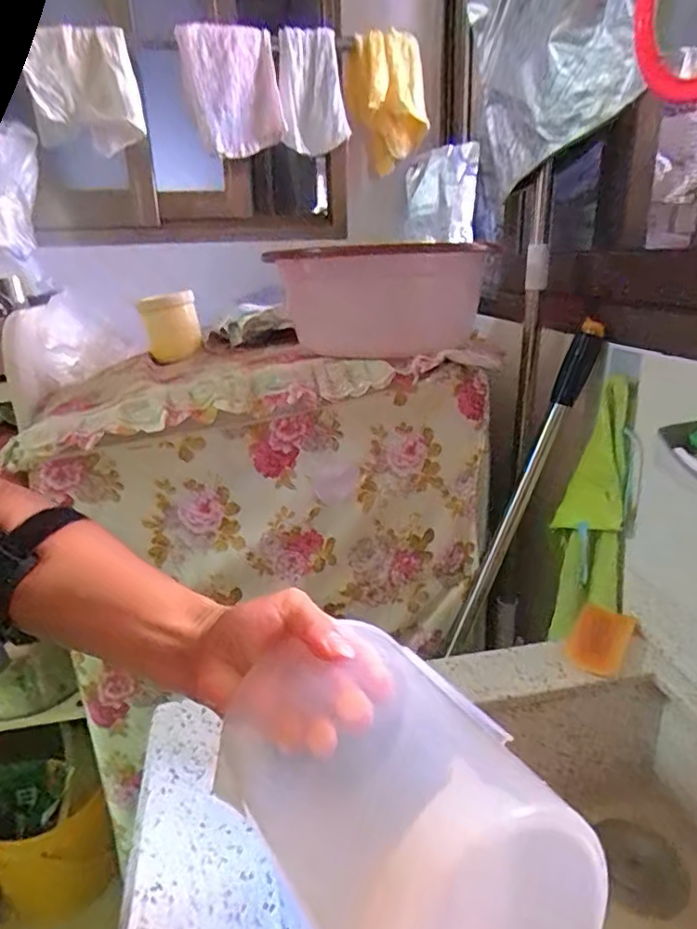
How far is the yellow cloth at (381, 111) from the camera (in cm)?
104.7
